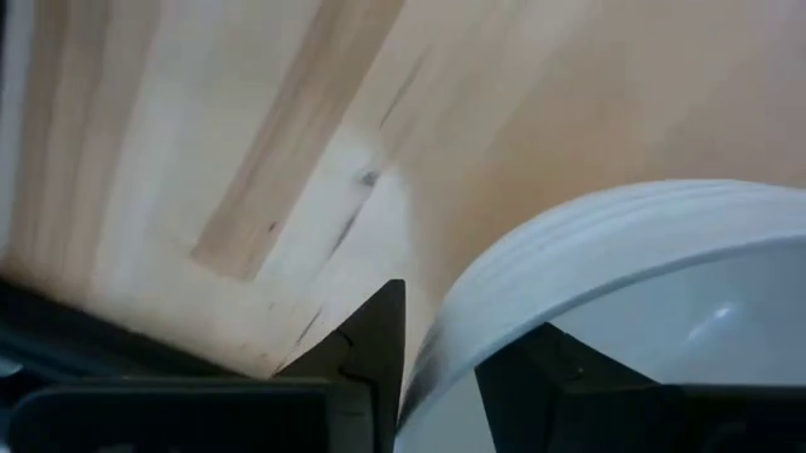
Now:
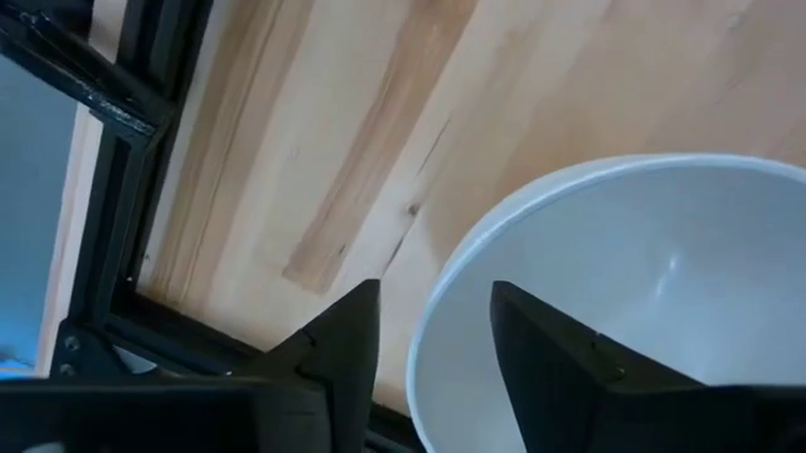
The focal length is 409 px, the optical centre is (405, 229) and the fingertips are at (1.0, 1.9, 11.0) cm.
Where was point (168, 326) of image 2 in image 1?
[34, 318]
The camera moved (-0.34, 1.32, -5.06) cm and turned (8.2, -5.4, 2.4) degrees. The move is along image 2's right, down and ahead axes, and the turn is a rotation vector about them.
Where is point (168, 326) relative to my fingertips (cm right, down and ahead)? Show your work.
In image 1: (34, 318)
Lens distortion: small
Without the rotation = (34, 318) rotated by (-8.2, 5.4, -2.4) degrees = (90, 387)
Shift in x = 90 - 168 = -78 px
Pixels from centre = 90 - 405 = -315 px
Depth = (focal length * move right - pixels from centre * move ahead) / shift = (409 * (-0.34) - (-315) * (-5.06)) / (-78) = (-139.06 - 1593.9) / (-78) = -1732.96 / (-78) = 22.2 cm
Right of the camera = (x - centre x) * depth / focal length = (168 - 405) * 22.2 / 409 = -12.9 cm
Down from the camera = (y - centre y) * depth / focal length = (326 - 229) * 22.2 / 409 = 5.3 cm
From the fingertips = (right, down, depth) - fingertips = (-12.9, 5.3, 22.2) - (1.0, 1.9, 11.0) = (-13.9, 3.4, 11.2) cm
Between the fingers? no
